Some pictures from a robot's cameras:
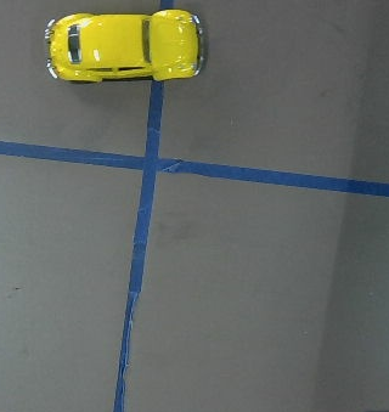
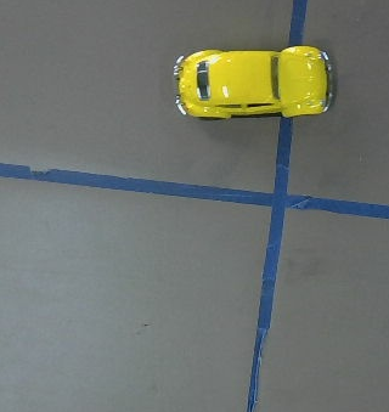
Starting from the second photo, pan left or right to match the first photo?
right
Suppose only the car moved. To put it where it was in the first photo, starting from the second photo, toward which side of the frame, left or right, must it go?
left
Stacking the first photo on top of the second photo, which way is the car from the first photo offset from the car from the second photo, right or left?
left
